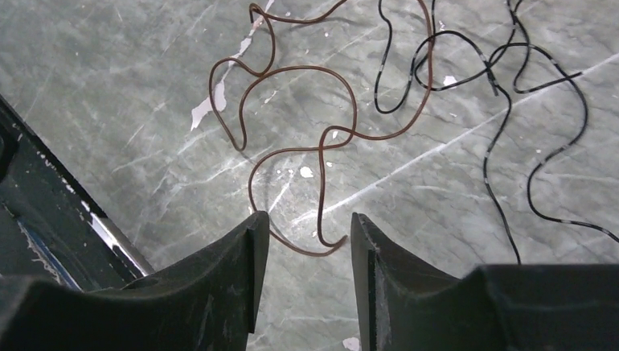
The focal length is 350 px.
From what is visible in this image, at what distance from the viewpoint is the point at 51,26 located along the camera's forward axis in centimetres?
28.8

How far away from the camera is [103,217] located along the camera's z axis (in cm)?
28.0

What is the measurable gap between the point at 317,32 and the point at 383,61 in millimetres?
44

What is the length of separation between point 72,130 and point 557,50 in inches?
13.17

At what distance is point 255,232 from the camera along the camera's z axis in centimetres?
13.5

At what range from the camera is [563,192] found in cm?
16.4

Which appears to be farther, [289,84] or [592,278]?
[289,84]

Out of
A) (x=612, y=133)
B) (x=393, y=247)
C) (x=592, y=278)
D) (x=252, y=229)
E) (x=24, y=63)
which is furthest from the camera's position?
(x=24, y=63)

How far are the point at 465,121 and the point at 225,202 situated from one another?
0.510ft

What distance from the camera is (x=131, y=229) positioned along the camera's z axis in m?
0.268

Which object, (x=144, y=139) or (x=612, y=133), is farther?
(x=144, y=139)

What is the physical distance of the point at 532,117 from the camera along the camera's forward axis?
0.550 feet

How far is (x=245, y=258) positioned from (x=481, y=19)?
163 mm

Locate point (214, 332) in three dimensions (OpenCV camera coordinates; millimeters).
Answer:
(-23, 38, 86)

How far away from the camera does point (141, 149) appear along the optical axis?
0.854ft

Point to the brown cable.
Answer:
(297, 149)

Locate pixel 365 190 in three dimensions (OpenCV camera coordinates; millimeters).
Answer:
(32, 9, 200)

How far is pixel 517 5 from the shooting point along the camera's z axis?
0.168 metres
